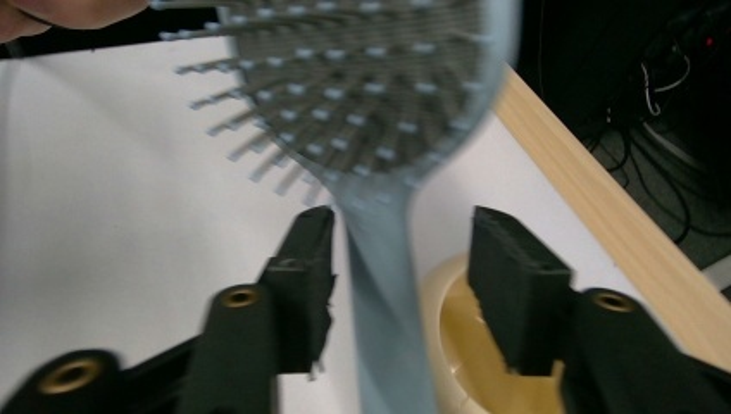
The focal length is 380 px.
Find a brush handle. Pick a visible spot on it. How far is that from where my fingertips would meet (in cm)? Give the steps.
Where the fingertips would meet: at (394, 228), depth ≈ 11.2 cm
Brush handle: at (393, 371), depth ≈ 9.0 cm
Ahead = object depth - fingertip depth = 9.0 - 11.2 = -2.2 cm
Right of the fingertips ≈ -0.2 cm
Down from the fingertips ≈ 3.3 cm
Straight-line distance = sqrt(ahead^2 + right^2 + down^2) = sqrt((-2.2)^2 + (-0.2)^2 + 3.3^2) = 4.0 cm
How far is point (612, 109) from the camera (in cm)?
131.5
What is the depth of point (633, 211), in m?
0.38
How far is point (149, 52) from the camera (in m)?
0.40
